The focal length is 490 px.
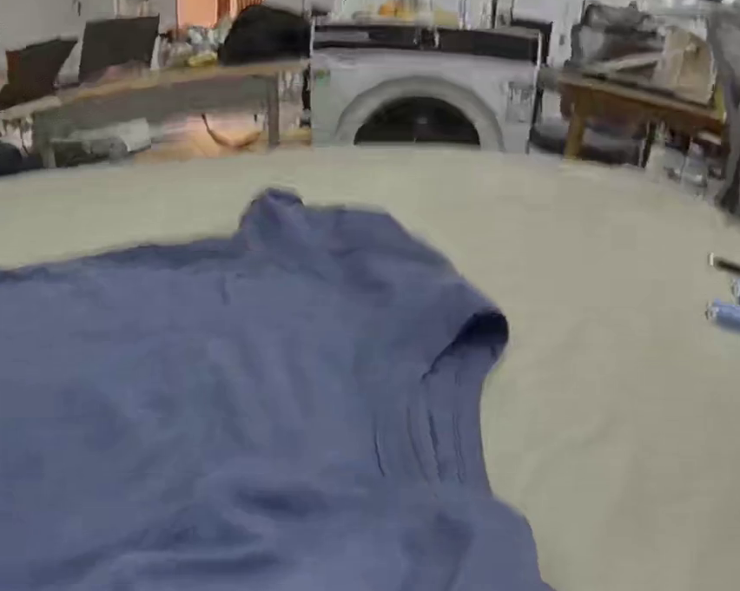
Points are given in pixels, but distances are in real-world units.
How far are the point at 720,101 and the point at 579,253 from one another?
3.646ft

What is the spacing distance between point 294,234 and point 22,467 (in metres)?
0.296

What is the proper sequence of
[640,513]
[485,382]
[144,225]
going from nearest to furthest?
[640,513]
[485,382]
[144,225]

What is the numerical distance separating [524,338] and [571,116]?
3.712 feet

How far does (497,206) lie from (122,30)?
56.37 inches

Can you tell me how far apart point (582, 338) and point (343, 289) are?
189mm

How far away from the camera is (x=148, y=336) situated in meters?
0.348

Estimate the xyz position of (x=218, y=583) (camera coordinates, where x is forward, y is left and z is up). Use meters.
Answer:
(0.179, 0.068, -0.118)

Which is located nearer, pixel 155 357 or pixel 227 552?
pixel 227 552

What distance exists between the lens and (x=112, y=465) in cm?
24.2

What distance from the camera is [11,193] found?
89.1 cm

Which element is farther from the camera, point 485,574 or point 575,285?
point 575,285

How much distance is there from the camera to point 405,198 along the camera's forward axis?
65.4 centimetres

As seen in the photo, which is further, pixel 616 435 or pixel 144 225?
pixel 144 225

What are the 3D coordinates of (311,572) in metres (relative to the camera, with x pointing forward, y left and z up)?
(0.185, 0.027, -0.115)

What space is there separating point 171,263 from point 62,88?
1.441 m

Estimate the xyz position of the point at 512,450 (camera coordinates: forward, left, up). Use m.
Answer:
(0.253, -0.079, -0.084)

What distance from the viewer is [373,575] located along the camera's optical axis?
0.602 ft

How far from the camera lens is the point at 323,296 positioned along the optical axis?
385 millimetres

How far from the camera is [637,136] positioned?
196.9 cm

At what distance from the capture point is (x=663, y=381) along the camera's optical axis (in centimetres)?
31.0

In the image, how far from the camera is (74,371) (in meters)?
0.312

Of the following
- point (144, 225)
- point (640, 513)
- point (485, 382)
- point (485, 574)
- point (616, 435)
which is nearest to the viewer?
point (485, 574)
